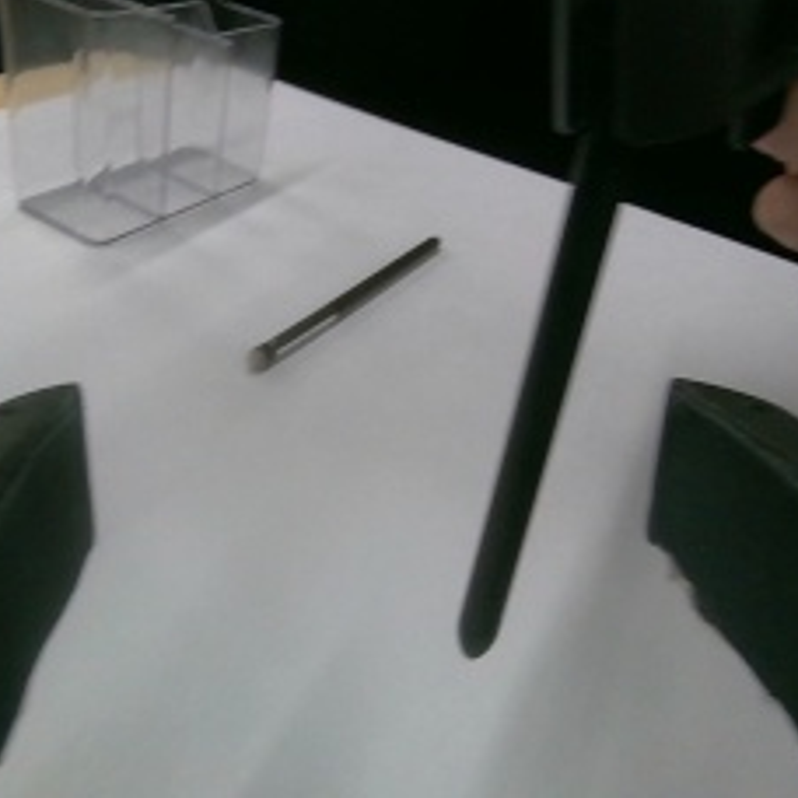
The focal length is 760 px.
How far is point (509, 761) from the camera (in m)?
0.182
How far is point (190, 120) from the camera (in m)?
0.355
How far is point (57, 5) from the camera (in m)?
0.291
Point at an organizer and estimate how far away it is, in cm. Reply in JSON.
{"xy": [141, 61], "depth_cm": 31.3}
